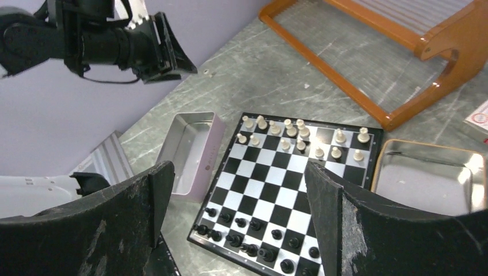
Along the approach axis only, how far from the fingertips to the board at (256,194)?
Something like 12.8 centimetres.
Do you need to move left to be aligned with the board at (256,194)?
No
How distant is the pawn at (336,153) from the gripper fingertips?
Looks like 31.5 centimetres.
